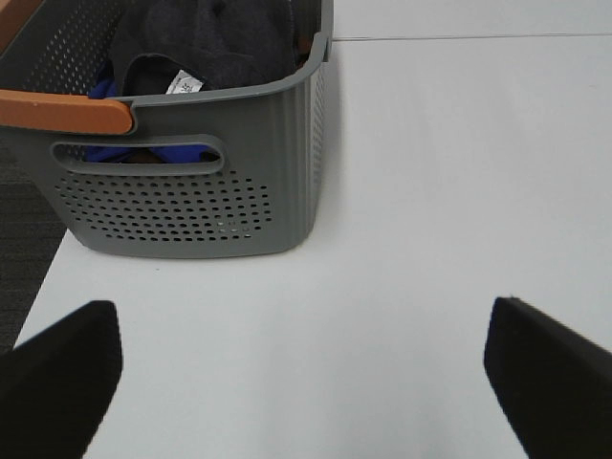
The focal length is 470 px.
true distance the grey basket at [191, 192] to the dark towel at [205, 43]:
21.6 cm.
farther one between the grey basket at [191, 192] and the dark towel at [205, 43]:
The dark towel.
the point at [141, 177]/the point at [579, 431] farther from lens:
The point at [141, 177].
the point at [127, 338] range from camera:
39.4 cm.
estimated depth of the point at [499, 347]:
11.5 cm.
the point at [507, 373] depth estimate:
11.2 cm.
distance camera to the point at [328, 304]:
40.8 cm.
the point at [277, 416] depth from viewpoint:
34.8 cm.
